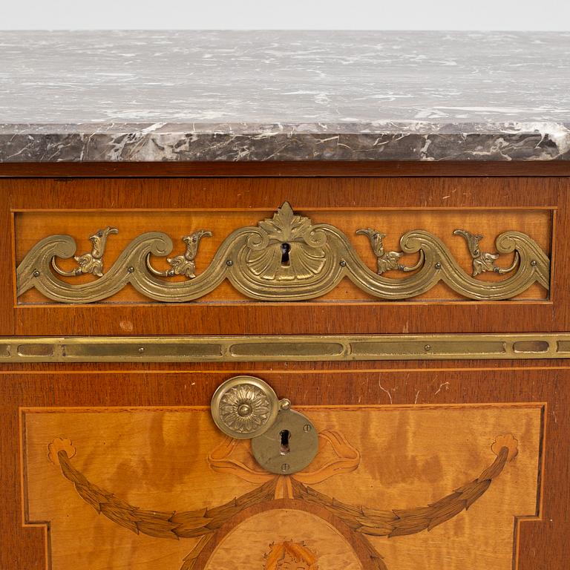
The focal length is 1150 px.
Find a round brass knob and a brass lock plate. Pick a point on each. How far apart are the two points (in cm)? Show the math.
Round brass knob: pixel (244, 407), depth ≈ 81.7 cm
Brass lock plate: pixel (265, 424), depth ≈ 82.4 cm
Gap across the image ≈ 2.0 cm
Depth gap = 82.4 - 81.7 = 0.7 cm
Total distance = √(gap across the image² + depth gap²) = √(2.0² + 0.7²) = 2.1 cm
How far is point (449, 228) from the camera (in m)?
0.808
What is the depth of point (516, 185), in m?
0.797
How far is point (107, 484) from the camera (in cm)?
82.8
